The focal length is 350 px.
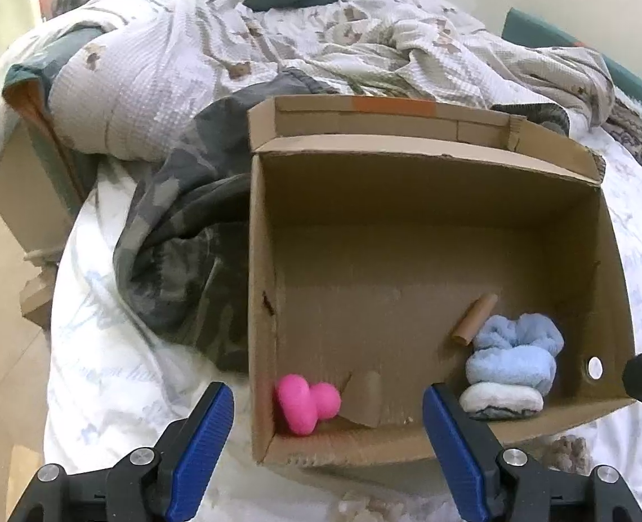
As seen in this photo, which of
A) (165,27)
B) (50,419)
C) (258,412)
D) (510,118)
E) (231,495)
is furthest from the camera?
(165,27)

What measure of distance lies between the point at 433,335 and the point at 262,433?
168 mm

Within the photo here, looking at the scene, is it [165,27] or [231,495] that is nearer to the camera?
[231,495]

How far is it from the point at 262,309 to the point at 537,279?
0.876 feet

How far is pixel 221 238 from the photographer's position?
29.4 cm

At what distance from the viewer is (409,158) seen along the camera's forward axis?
0.704 feet

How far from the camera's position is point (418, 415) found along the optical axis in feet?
0.819

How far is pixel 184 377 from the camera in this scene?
0.263 metres

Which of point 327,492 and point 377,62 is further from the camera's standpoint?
point 377,62

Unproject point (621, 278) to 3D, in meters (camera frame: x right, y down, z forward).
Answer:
(0.238, 0.007, 0.198)

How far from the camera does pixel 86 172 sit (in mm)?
423

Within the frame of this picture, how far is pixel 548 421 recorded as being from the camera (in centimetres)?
18.3

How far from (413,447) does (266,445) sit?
8.5cm

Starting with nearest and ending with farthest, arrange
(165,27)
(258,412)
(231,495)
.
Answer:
1. (258,412)
2. (231,495)
3. (165,27)

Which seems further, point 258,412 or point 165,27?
point 165,27

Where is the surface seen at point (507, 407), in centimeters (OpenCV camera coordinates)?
(13.3, 10.1, 20.4)

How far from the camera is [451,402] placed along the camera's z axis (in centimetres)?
9.6

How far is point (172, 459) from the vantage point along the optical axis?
7.0 cm

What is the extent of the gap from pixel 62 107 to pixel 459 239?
19.35 inches

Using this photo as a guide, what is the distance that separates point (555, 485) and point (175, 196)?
32.3cm

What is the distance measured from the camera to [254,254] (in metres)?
0.190

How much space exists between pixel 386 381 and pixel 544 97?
0.778 metres

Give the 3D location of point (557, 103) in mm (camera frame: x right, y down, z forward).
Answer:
(575, -407, 646)
